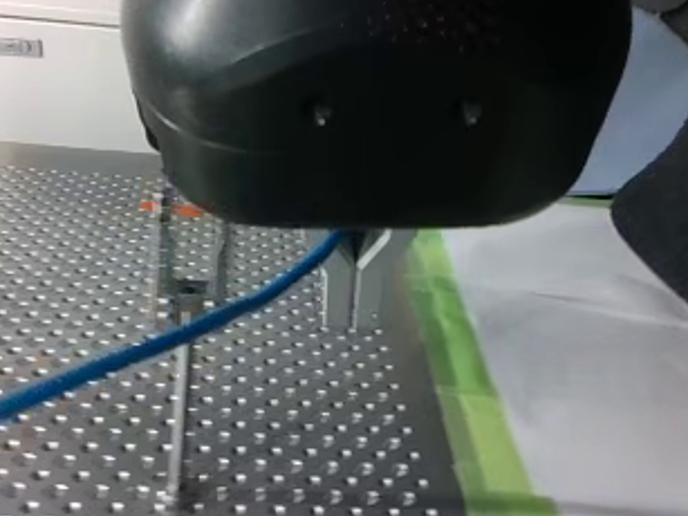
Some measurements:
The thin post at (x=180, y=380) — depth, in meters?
0.302 meters
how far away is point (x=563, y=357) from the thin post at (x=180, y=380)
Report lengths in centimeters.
31.7 centimeters
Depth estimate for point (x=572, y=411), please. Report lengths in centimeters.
45.6 centimeters
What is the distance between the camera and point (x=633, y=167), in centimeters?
83.8 centimeters
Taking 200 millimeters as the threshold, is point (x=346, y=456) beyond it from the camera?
Yep
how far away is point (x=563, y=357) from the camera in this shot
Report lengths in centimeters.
51.4 centimeters
